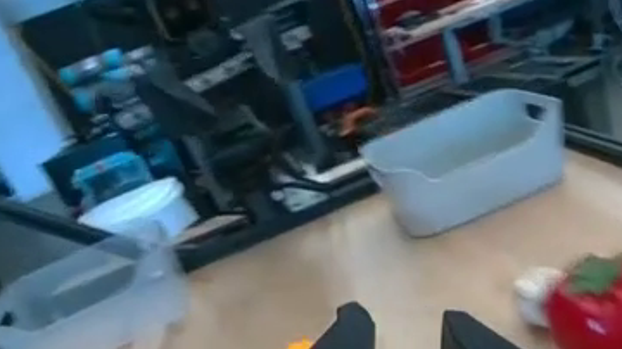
Which way should the gripper move sideways to back away from the green calyx, right or left, from the camera's view?
Answer:
left
Where should a robot be, left or right of the green calyx, to pull it away from the side edge of the picture it's nearest?
Answer:
left
Should the operator aim the camera further right or left to push the red tomato near (605, 308) out of the frame sooner?
Answer:
left
Which side of centre, right or left, is the only one the red tomato near (605, 308) is absent from?
Answer:
left
